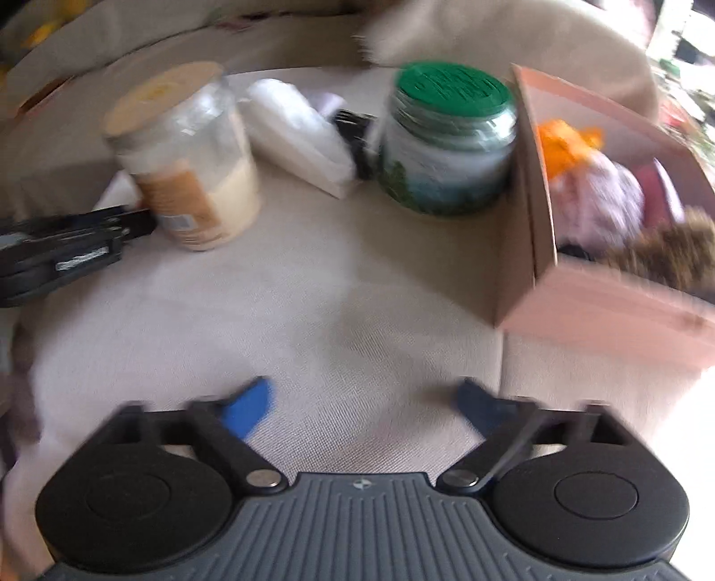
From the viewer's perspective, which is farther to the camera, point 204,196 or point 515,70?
point 515,70

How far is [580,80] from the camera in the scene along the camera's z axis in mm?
215

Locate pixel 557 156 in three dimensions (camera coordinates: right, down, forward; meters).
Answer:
(0.130, -0.095, 0.177)

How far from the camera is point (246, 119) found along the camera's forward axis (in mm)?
182

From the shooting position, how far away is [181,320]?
0.175 m

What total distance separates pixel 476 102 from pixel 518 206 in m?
0.061

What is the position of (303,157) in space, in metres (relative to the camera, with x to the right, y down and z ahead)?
(-0.035, -0.087, 0.188)

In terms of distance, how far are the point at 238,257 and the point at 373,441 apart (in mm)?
131

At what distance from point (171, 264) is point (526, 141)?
232 mm

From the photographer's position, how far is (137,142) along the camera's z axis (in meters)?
0.113

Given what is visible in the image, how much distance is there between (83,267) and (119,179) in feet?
0.552

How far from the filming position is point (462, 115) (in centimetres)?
13.3

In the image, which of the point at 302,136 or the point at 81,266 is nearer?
the point at 81,266

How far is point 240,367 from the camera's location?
0.163 m

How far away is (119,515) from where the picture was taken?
0.123 ft

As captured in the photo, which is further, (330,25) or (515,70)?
(330,25)

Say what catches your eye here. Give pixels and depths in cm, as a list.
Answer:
- tan-lidded jar (187, 161): 13.2 cm
- white packet (299, 133): 18.0 cm
- green-lidded jar (447, 138): 14.3 cm
- pink cardboard box (594, 304): 11.9 cm

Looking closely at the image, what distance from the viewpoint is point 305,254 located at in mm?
192
